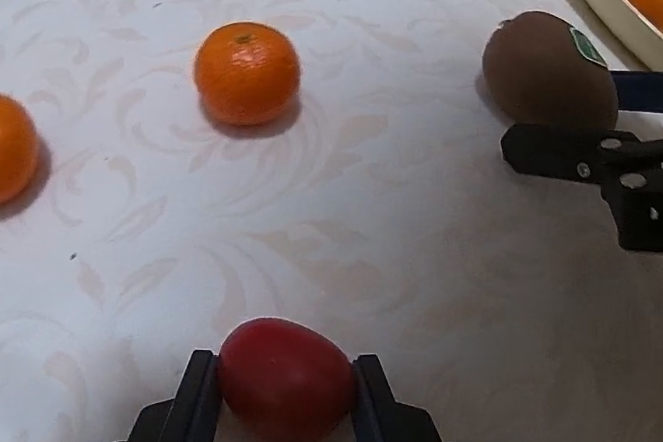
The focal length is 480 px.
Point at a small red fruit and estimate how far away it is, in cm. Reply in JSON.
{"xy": [288, 391], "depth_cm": 10.3}
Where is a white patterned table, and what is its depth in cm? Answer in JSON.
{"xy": [368, 251], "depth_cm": 14.9}
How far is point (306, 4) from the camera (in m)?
0.199
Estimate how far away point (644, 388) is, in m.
0.137
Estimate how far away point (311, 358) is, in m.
0.108
